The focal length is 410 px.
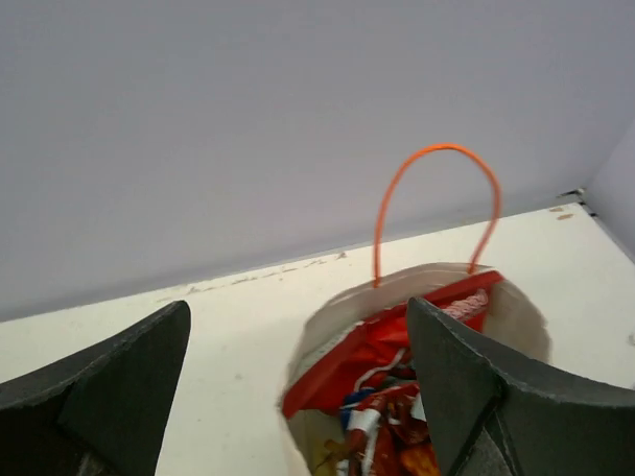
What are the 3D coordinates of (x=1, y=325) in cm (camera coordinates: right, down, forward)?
(-43.8, 12.1, 56.3)

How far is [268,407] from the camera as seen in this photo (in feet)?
1.622

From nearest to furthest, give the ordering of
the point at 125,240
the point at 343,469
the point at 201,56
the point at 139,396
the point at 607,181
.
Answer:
1. the point at 139,396
2. the point at 343,469
3. the point at 201,56
4. the point at 125,240
5. the point at 607,181

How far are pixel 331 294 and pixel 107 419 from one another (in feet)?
1.700

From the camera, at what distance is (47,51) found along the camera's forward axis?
34.9cm

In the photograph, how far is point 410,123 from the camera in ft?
1.704

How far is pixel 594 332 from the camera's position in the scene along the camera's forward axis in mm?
561

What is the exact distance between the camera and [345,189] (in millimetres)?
577

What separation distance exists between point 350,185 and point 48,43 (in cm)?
36.9

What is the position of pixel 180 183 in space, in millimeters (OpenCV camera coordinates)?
(-165, -66, 490)

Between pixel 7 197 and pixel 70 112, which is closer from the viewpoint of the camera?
pixel 70 112

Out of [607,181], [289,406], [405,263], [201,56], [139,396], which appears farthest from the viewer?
[607,181]

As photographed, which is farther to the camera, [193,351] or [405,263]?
[405,263]

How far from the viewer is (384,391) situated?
258 millimetres

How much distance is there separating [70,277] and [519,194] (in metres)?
0.722

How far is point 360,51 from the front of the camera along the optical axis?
42.7 centimetres

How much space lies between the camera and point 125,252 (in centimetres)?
55.2

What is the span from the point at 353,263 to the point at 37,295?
45.5 cm

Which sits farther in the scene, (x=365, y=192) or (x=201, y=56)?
(x=365, y=192)

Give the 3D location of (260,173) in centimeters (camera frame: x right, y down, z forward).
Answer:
(-7.1, -8.1, 51.3)

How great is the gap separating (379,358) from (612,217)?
0.666 meters

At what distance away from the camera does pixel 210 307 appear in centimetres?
58.3

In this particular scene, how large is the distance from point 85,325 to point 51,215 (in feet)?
0.563
